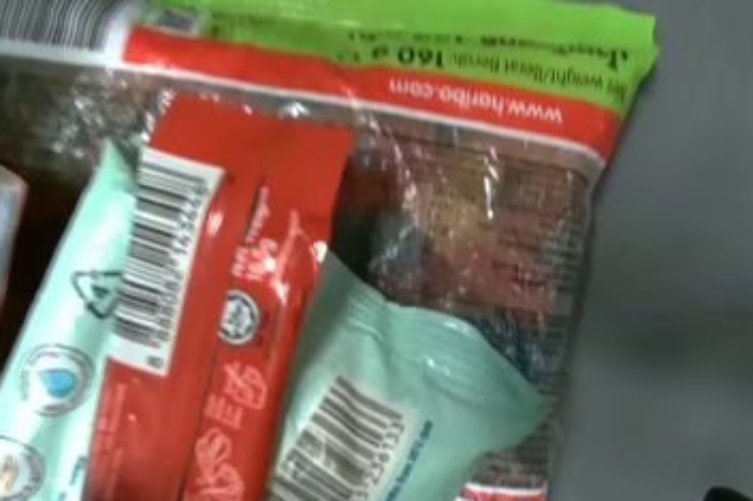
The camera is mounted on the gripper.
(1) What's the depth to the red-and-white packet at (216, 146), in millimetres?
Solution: 107
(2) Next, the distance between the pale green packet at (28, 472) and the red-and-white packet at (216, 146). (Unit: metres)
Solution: 0.064
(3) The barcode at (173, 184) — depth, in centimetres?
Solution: 10.6
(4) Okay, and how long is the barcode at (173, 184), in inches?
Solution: 1.3
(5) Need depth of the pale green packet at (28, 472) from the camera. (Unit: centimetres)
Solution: 11.7
